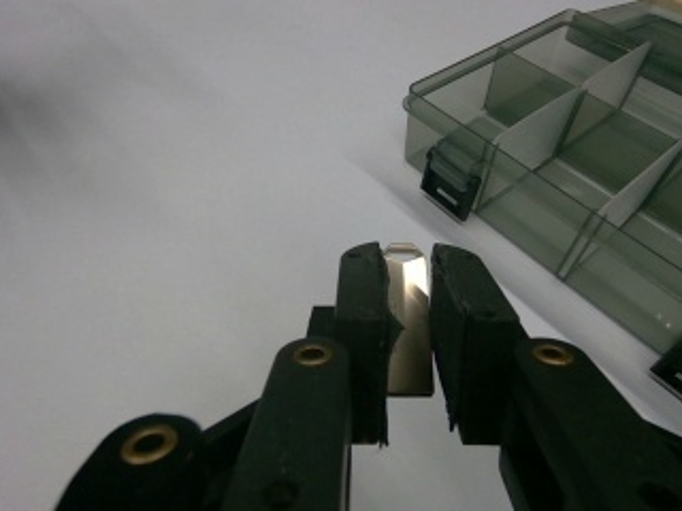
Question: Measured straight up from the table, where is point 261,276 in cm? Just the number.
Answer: 0.0

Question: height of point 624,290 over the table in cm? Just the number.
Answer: 1.9

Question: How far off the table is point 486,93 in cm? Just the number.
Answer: 1.6

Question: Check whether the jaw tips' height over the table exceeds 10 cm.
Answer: no

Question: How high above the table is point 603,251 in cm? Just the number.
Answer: 2.9

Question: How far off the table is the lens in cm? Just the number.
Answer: 15.6

